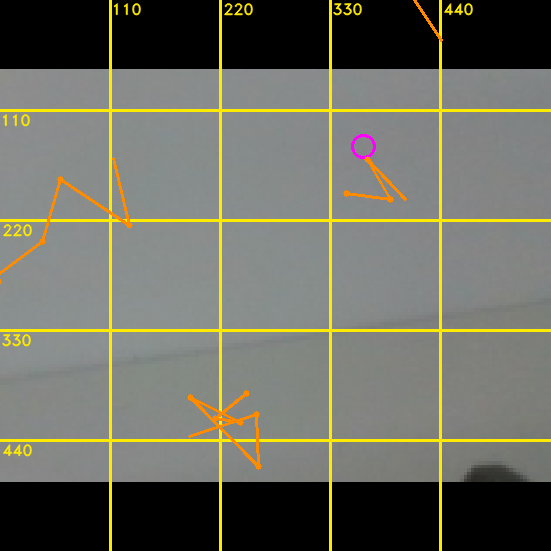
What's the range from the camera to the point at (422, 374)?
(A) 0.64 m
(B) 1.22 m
(A) 0.64 m
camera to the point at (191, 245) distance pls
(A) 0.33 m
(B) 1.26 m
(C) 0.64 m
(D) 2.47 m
(C) 0.64 m
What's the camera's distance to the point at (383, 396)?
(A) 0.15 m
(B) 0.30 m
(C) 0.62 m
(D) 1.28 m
(C) 0.62 m
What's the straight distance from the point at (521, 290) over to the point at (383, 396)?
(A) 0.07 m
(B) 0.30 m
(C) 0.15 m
(C) 0.15 m
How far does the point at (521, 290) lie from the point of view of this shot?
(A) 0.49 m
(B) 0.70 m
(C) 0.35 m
(B) 0.70 m
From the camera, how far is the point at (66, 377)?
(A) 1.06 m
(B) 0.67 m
(B) 0.67 m
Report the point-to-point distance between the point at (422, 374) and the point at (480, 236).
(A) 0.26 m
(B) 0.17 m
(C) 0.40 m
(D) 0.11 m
(D) 0.11 m
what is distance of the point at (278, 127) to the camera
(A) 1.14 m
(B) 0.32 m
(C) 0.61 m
(C) 0.61 m
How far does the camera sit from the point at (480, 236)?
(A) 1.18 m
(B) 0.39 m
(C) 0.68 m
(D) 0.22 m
(C) 0.68 m
